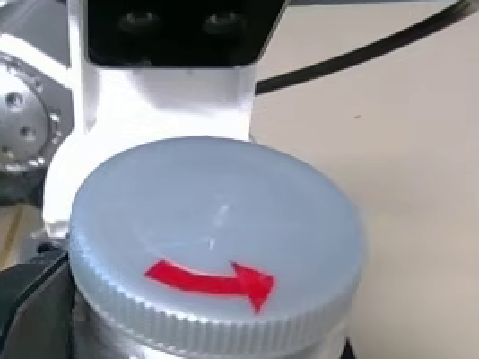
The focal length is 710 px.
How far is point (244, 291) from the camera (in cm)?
11.2
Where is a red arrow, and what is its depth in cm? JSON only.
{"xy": [255, 284], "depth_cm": 11.4}
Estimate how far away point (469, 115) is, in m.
0.548
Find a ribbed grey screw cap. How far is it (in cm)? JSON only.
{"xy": [214, 248], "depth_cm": 12.0}
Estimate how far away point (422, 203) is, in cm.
45.9
